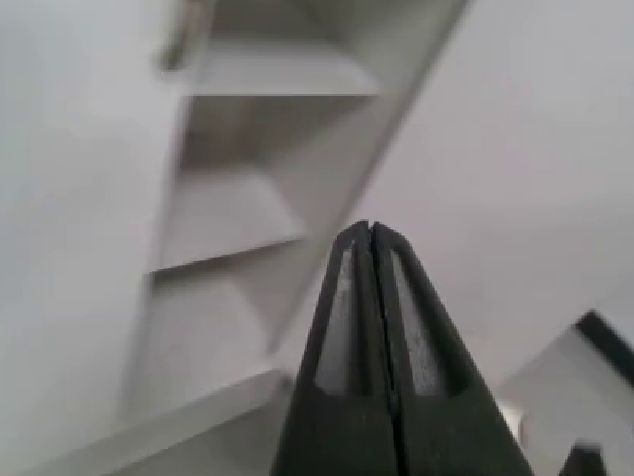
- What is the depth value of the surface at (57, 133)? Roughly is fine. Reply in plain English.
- The surface at (57, 133) sits about 30 cm away.
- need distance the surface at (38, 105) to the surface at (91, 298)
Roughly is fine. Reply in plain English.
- I get 17 cm.
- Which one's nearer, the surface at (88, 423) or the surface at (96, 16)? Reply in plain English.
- The nearer one is the surface at (96, 16).
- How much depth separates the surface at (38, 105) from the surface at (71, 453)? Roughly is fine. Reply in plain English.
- Estimated 23 cm.
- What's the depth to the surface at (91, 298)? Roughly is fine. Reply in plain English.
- The camera is 40 cm from the surface at (91, 298).
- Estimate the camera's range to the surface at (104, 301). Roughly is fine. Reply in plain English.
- Estimated at 41 cm.
